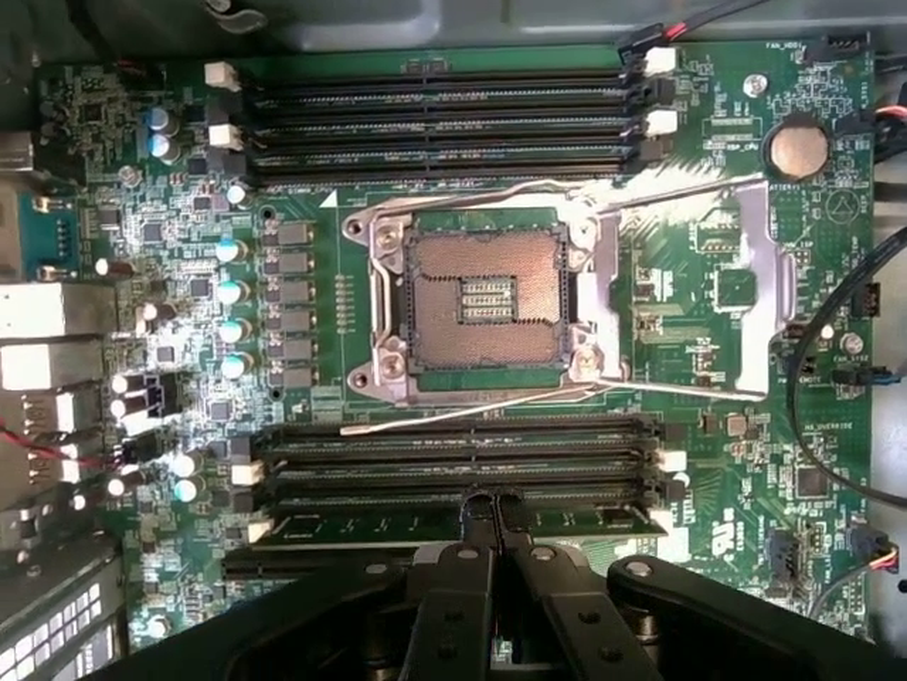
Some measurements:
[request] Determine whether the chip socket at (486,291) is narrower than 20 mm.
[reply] No.
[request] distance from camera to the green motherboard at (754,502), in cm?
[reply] 21
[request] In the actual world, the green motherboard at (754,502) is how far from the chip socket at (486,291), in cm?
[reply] 13
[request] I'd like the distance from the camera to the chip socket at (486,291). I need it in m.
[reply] 0.20
